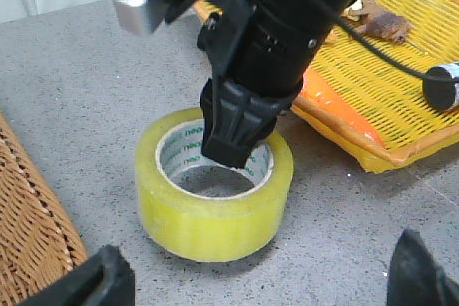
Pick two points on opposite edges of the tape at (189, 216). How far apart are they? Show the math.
True size ≈ 10.5 cm
Opposite edges: (135, 169), (284, 206)
Size in the image = sqrt((284 - 135)^2 + (206 - 169)^2) = 154 px
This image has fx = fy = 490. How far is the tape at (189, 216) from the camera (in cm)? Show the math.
Distance from the camera = focal length * true size / size in the image = 490 * 10.5 / 154 = 33.4 cm
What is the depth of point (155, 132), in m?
0.35
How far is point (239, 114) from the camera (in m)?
0.31
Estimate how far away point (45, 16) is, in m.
0.66
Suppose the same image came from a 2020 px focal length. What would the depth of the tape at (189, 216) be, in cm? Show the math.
Distance from the camera = focal length * true size / size in the image = 2020 * 10.5 / 154 = 137.7 cm
